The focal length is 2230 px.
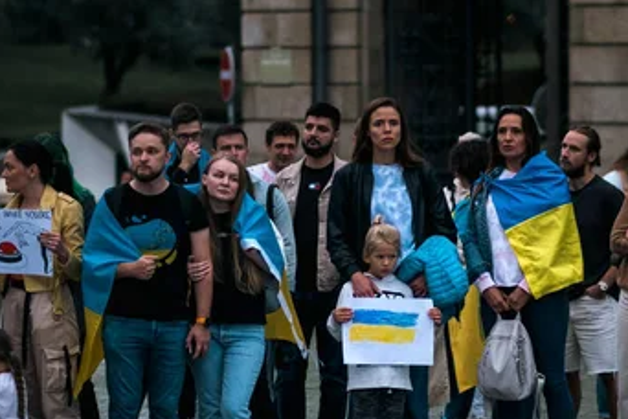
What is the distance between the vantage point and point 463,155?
14028 millimetres

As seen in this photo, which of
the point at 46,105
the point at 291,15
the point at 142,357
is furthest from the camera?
the point at 46,105

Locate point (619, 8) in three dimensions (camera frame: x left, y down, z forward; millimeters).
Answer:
(-3247, -2136, 23684)

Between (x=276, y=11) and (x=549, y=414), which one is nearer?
(x=549, y=414)

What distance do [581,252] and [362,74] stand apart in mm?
13982

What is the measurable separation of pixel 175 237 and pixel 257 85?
615 inches

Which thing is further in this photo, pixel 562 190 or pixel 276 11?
pixel 276 11

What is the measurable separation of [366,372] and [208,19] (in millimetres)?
56749

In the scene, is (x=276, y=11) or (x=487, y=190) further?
(x=276, y=11)

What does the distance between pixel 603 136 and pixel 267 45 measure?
4.67 meters

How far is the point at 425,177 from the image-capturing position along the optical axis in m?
11.9

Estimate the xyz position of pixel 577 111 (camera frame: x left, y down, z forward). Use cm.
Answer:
(-283, -106, 2392)

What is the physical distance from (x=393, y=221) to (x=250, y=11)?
15.0 metres

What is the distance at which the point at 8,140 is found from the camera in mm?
59412

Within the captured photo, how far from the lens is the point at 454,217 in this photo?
13303 mm

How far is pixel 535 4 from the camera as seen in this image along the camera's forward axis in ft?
208

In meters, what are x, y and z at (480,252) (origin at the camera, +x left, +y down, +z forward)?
(-0.87, 0.23, 11.65)

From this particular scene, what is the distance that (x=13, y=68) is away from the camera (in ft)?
243

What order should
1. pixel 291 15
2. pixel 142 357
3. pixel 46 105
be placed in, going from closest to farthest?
1. pixel 142 357
2. pixel 291 15
3. pixel 46 105

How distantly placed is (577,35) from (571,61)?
29cm

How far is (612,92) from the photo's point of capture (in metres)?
23.7

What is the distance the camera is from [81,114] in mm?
49817

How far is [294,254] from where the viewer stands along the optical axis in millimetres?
12289
